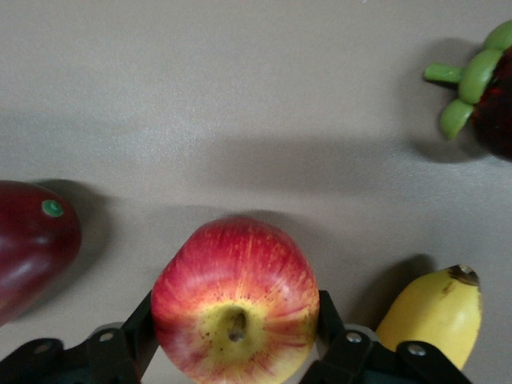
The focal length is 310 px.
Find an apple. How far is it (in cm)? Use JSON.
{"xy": [235, 302], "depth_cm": 11.8}
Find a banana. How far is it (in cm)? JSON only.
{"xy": [436, 311], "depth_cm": 14.9}
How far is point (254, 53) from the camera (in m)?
0.16
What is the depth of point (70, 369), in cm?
10.1
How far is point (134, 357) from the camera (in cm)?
11.8
